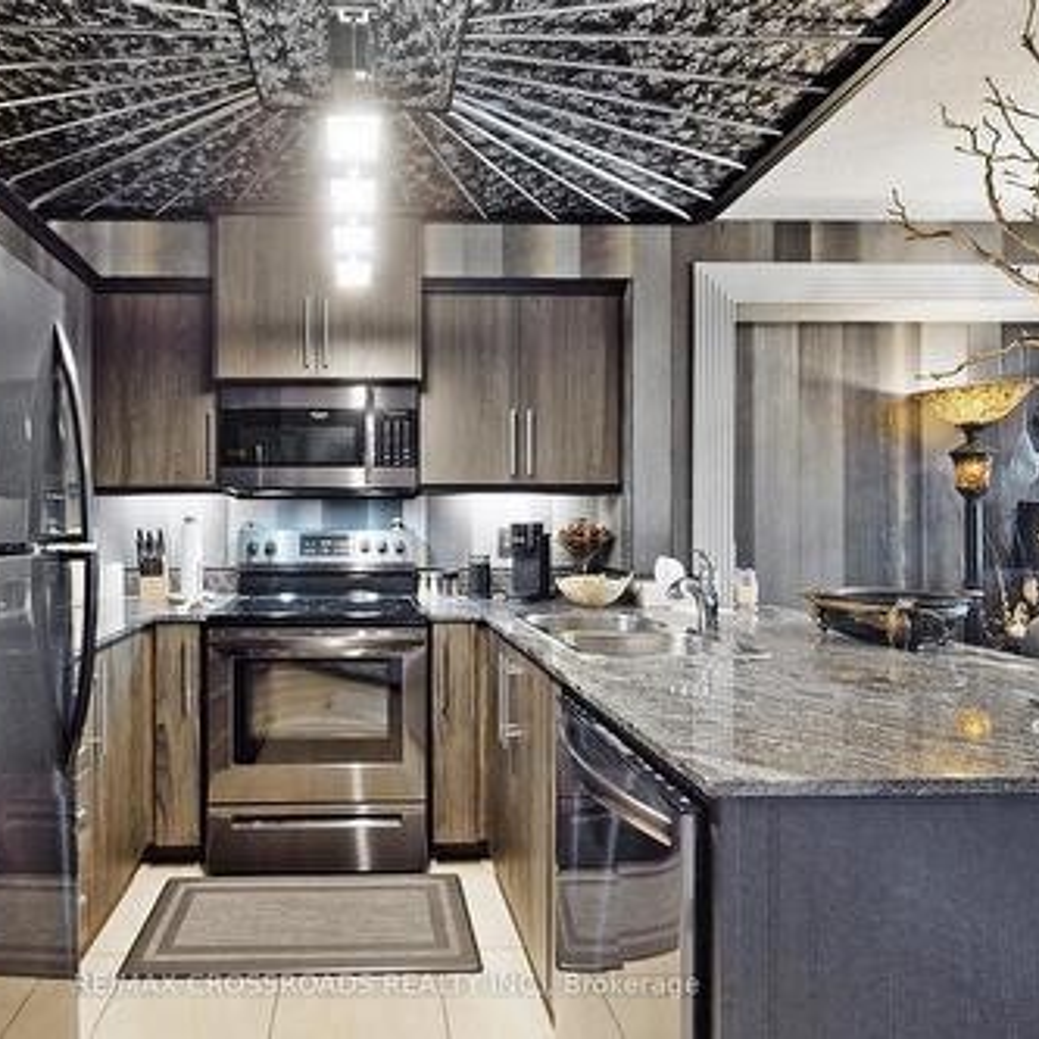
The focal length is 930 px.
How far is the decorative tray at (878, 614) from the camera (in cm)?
220.5
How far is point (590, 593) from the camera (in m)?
3.39
